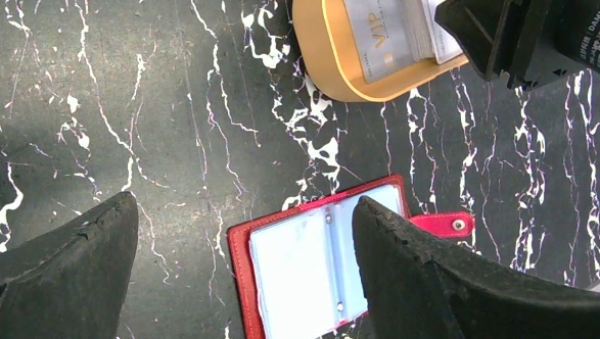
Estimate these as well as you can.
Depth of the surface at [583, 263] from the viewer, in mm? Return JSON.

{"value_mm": 563}

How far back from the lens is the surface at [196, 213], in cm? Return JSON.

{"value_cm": 28.2}

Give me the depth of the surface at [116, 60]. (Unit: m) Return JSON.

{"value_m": 0.244}

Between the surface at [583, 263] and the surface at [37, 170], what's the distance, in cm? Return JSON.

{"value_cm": 59.4}

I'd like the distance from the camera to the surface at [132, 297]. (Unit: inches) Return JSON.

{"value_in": 10.4}

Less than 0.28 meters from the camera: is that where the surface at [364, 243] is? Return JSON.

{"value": true}

